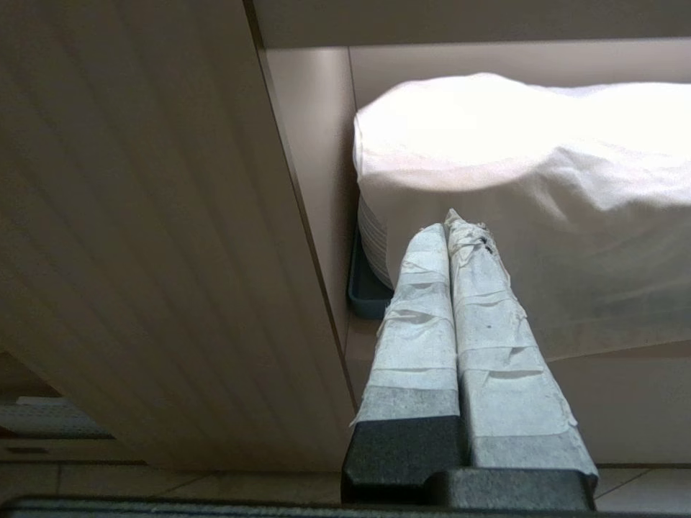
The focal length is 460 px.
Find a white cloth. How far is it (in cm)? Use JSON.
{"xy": [630, 216], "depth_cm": 47.9}
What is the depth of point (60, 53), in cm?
27.4
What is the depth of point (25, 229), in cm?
38.8
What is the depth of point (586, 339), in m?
0.56
